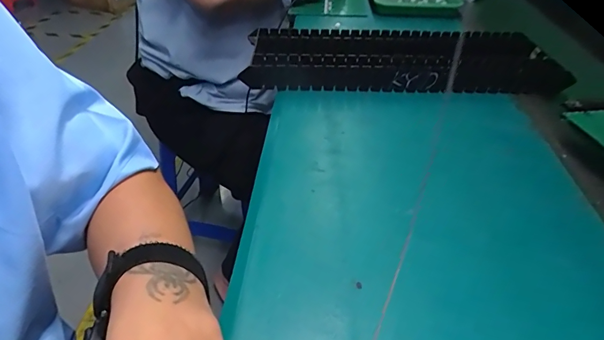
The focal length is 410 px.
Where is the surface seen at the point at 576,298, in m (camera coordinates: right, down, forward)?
(0.198, 0.093, 0.297)

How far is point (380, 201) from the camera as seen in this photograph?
1.213 feet

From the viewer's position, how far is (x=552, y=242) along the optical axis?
0.33 metres

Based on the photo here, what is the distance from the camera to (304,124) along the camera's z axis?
0.46m

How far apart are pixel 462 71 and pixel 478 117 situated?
9.8 centimetres

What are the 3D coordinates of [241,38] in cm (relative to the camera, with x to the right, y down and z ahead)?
(-11.5, -24.8, 77.5)

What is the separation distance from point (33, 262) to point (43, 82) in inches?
4.55

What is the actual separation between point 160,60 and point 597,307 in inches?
31.24

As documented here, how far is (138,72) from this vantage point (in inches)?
35.13

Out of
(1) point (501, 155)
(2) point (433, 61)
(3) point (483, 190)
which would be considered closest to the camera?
(3) point (483, 190)

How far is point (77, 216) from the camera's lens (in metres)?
0.30

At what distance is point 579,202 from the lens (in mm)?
360

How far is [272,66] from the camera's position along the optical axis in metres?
0.50

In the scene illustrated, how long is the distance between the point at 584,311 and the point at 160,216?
0.31 metres

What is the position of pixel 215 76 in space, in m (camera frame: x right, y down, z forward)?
(-0.172, -0.186, 0.819)

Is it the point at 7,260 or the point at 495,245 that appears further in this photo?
the point at 495,245

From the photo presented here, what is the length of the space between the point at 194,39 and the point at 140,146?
501 millimetres

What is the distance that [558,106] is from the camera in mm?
508

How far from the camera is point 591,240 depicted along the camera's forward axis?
1.081 ft

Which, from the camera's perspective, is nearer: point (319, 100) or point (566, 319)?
point (566, 319)

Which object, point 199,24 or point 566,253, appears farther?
point 199,24

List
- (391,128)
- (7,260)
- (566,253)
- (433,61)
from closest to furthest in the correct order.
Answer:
(7,260), (566,253), (391,128), (433,61)

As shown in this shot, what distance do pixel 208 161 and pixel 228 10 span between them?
0.34m
